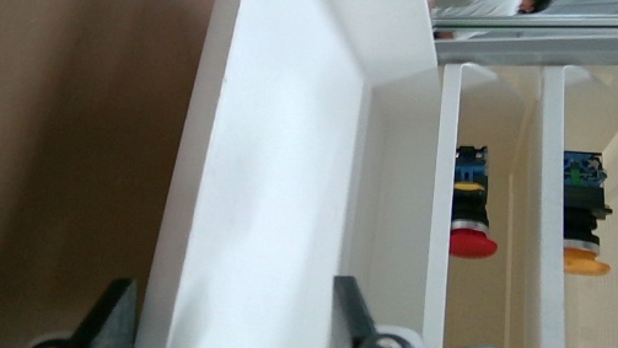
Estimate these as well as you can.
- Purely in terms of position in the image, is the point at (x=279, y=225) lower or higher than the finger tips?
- higher
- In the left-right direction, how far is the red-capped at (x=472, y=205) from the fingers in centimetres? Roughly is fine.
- right 16 centimeters
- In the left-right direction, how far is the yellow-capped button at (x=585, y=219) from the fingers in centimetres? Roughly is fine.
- right 22 centimeters
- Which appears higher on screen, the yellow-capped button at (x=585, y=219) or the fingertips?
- the yellow-capped button at (x=585, y=219)
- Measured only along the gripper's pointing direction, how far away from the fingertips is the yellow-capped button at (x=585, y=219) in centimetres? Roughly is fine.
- 15 centimeters
